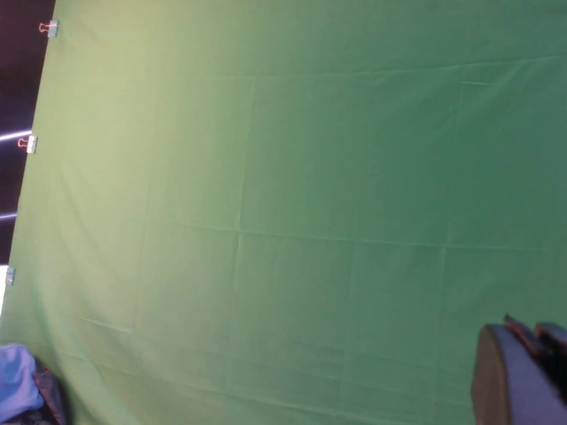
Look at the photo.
- Which is nearer to us in this shot, the point at x=209, y=100 or the point at x=380, y=208? Return JSON.
- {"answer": "point at x=380, y=208"}
- Tell me if the point at x=494, y=109 is nearer to the camera than 30 centimetres. Return JSON.
- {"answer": false}
- the point at x=253, y=82 further from lens than the point at x=489, y=161
Return JSON.
- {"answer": true}
- Need to know if the point at x=526, y=23 is further from the camera than the point at x=181, y=203. Return JSON.
- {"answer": false}
- How far is the point at x=489, y=161 away from the point at x=253, y=82 in centimetres? Return JSON.
- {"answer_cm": 39.4}
- Based on this photo, what's the distance between the point at x=209, y=100 and the point at x=181, y=203 in centimetres? Return JSON.
- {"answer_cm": 17.7}
